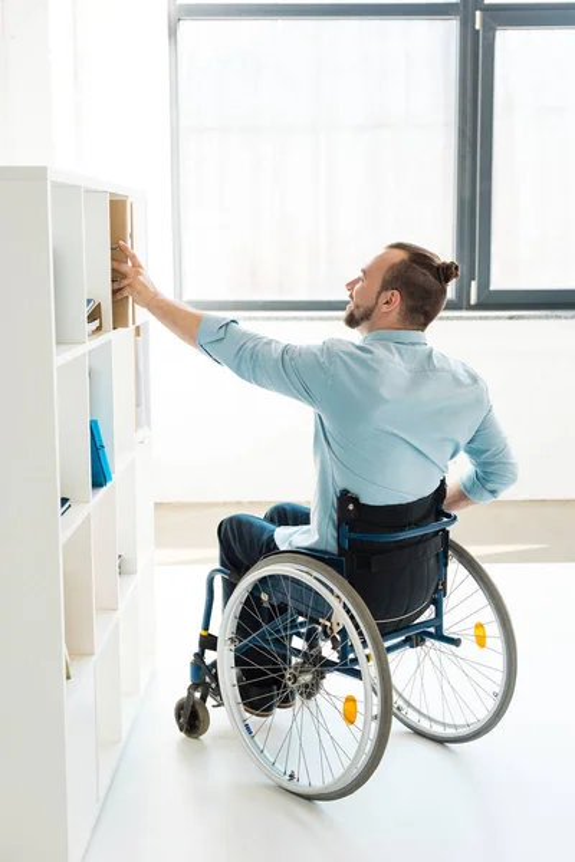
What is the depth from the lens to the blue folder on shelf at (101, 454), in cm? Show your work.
Edges: (96, 419), (99, 488)
True size across the view ≈ 14.8 cm
Apparent size = √((99 - 96)² + (488 - 419)²) = 69 px
Focal length ≈ 1130 px
Distance from the camera = focal length × true size / apparent size = 1130 × 14.8 / 69 = 242.4 cm
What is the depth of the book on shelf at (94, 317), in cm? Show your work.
Edges: (90, 298), (92, 335)
True size across the view ≈ 7.8 cm
Apparent size = √((92 - 90)² + (335 - 298)²) = 37 px
Distance from the camera = focal length × true size / apparent size = 1130 × 7.8 / 37 = 238.2 cm
